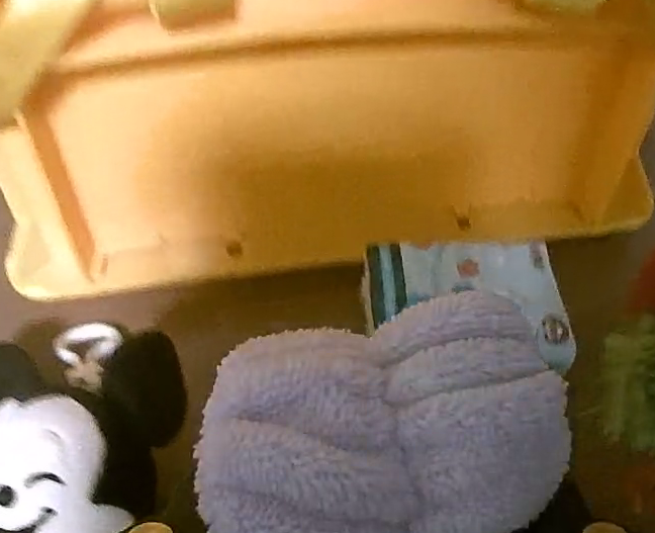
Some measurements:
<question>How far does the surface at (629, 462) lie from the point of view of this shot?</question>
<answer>19.8 cm</answer>
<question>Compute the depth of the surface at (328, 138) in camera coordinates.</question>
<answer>21.2 cm</answer>
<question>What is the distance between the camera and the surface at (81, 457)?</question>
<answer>15.4 cm</answer>
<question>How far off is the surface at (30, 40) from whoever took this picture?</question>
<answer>14.5 cm</answer>
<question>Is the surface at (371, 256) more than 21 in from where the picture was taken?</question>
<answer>no</answer>
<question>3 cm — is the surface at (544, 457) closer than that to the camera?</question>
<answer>no</answer>
